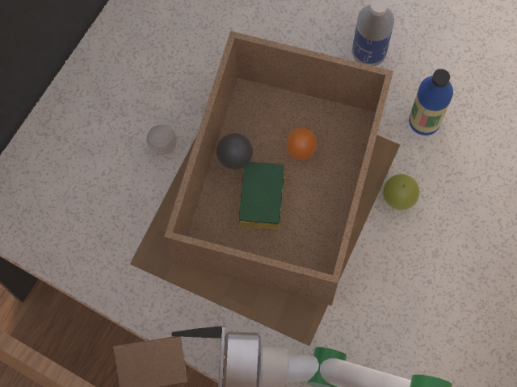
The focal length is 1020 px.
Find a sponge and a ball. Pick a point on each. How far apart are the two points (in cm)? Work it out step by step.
Sponge: at (262, 195), depth: about 186.1 cm
Ball: at (234, 151), depth: about 182.9 cm
Gap across the image: about 9.4 cm
Depth gap = 186.1 - 182.9 = 3.2 cm
Total distance = sqrt(gap across the image^2 + depth gap^2) = sqrt(9.4^2 + 3.2^2) = 9.9 cm
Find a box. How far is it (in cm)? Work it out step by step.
Position in the image: (151, 363)
Edges: (116, 369), (183, 358)
Apparent size = sqrt((183 - 116)^2 + (369 - 358)^2) = 68 px
Actual size: about 11.1 cm
Distance = focal length * actual size / apparent size = 1020 * 11.1 / 68 = 166.5 cm
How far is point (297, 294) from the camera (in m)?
1.831
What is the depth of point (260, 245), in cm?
187.2
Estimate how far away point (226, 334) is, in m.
1.697
